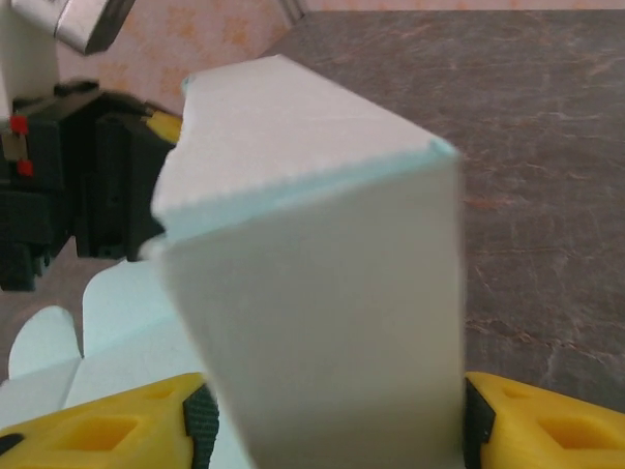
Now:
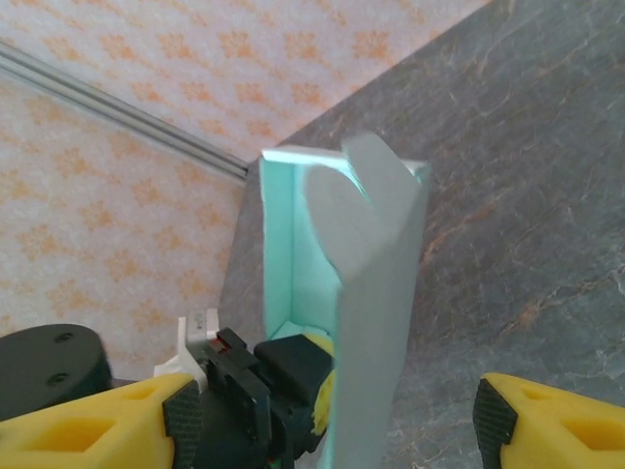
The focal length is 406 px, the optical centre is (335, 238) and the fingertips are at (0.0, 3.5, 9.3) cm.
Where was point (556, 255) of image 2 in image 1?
[518, 290]
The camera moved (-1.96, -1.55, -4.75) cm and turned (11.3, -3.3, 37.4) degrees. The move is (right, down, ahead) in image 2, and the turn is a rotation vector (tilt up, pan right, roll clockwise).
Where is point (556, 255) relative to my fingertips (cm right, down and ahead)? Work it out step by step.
In image 1: (518, 290)
Lens distortion: small
With the camera's turn undone = (518, 290) rotated by (-11.3, 3.3, -37.4) degrees = (568, 233)
Disparity in y = 233 - 255 = -22 px
Pixels from centre = 233 - 238 = -5 px
Depth = (focal length * move down - pixels from centre * move ahead) / disparity = (406 * (-1.55) - (-5) * (-4.75)) / (-22) = (-629.3 - 23.75) / (-22) = -653.05 / (-22) = 29.7 cm
Right of the camera = (x - centre x) * depth / focal length = (556 - 335) * 29.7 / 406 = 16.2 cm
Down from the camera = (y - centre y) * depth / focal length = (255 - 238) * 29.7 / 406 = 1.2 cm
Offset = (right, down, depth) - fingertips = (16.2, 1.2, 29.7) - (0.0, 3.5, 9.3) = (16.2, -2.3, 20.4) cm
Would closing now pinch that exact spot? no
